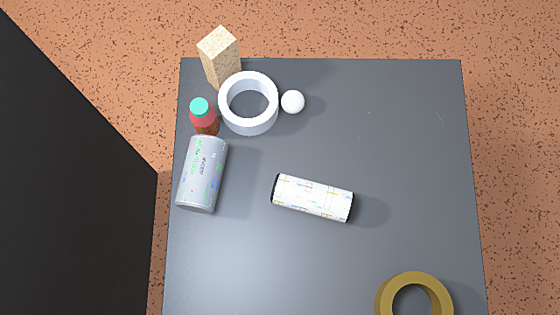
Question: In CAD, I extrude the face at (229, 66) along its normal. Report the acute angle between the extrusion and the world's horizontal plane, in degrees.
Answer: 0°

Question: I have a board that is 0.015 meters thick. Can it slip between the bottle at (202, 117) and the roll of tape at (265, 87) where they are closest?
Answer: no

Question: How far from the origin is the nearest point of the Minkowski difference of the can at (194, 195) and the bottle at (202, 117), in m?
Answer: 0.012 meters

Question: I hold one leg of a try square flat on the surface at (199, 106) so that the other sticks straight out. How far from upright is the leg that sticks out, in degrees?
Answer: 0°

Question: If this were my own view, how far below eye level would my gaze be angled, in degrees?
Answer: 73°

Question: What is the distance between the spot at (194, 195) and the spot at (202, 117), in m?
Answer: 0.127 meters

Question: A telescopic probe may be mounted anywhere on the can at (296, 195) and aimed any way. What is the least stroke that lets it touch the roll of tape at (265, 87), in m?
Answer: 0.088 meters

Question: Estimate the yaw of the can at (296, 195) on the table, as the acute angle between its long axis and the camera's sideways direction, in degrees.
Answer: 15°

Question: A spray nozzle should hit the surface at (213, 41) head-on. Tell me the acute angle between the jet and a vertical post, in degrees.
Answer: 0°

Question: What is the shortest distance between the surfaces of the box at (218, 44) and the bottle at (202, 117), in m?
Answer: 0.046 meters

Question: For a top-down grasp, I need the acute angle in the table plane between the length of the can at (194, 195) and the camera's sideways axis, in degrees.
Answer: 79°

